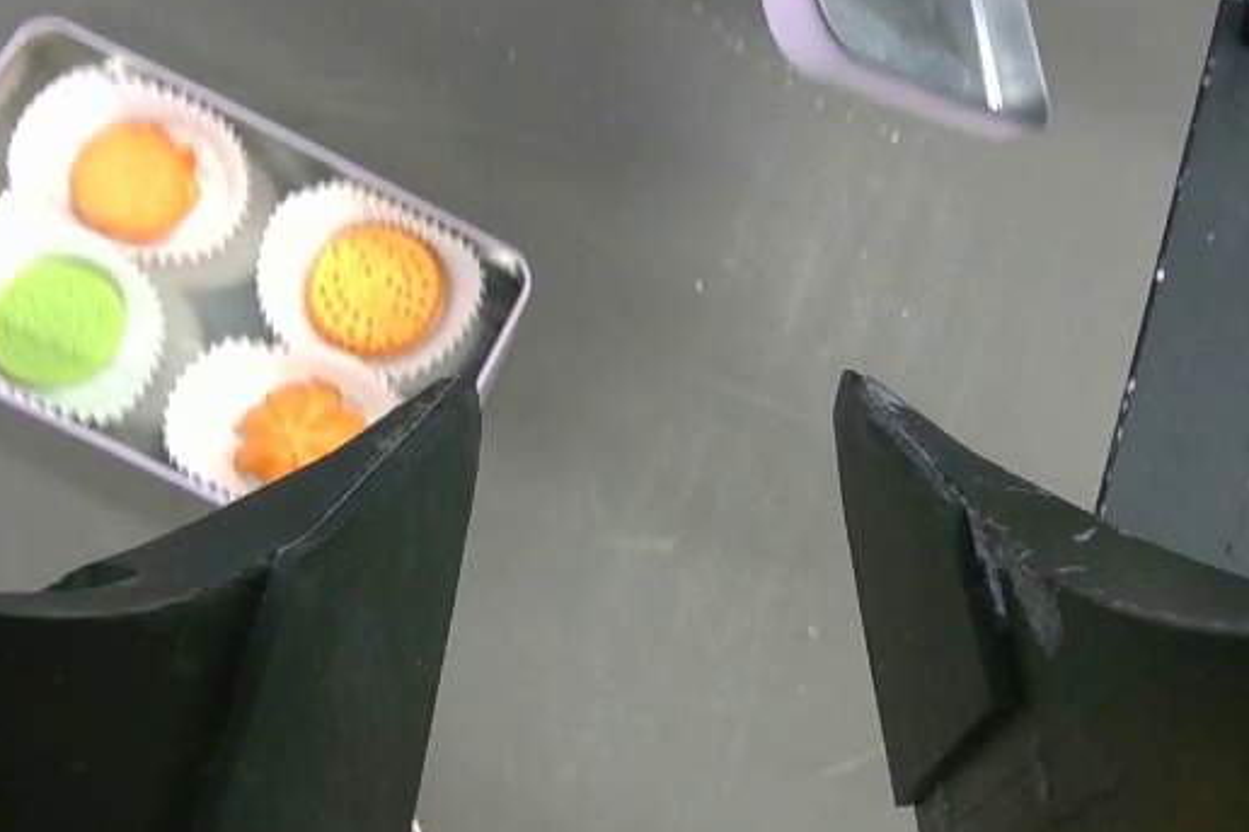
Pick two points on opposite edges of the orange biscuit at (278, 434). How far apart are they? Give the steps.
Physical size ~ 4.2 cm
Edge pixels: (232, 462), (342, 396)
Apparent size = sqrt((342 - 232)**2 + (462 - 396)**2) = 128 px
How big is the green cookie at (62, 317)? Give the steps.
Physical size ~ 4.6 cm
Edge pixels: (5, 375), (106, 274)
Apparent size = sqrt((106 - 5)**2 + (375 - 274)**2) = 143 px
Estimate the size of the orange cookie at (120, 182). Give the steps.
Physical size ~ 4.1 cm
Edge pixels: (71, 182), (194, 182)
Apparent size = 194 - 71 = 123 px
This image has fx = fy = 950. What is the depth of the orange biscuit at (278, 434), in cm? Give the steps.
Distance from the camera = focal length * physical size / apparent size = 950 * 4.2 / 128 = 31.2 cm
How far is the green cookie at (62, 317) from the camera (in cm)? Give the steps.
Distance from the camera = focal length * physical size / apparent size = 950 * 4.6 / 143 = 30.6 cm
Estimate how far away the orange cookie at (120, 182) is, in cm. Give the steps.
Distance from the camera = focal length * physical size / apparent size = 950 * 4.1 / 123 = 31.7 cm
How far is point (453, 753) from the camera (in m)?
0.336
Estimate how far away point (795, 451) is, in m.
0.379
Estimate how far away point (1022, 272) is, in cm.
41.1
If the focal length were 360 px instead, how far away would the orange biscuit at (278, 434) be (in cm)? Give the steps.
Distance from the camera = focal length * physical size / apparent size = 360 * 4.2 / 128 = 11.8 cm
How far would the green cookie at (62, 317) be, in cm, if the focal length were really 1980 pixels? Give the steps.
Distance from the camera = focal length * physical size / apparent size = 1980 * 4.6 / 143 = 63.7 cm
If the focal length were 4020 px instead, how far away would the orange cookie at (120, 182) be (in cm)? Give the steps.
Distance from the camera = focal length * physical size / apparent size = 4020 * 4.1 / 123 = 134.0 cm
